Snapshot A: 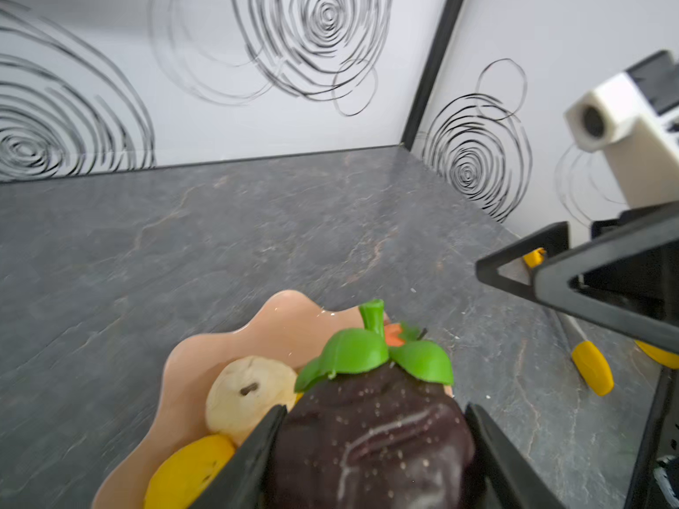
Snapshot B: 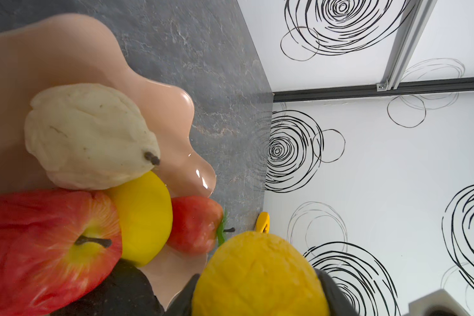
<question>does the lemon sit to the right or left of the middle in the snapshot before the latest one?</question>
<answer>left</answer>
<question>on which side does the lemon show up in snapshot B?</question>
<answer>left</answer>
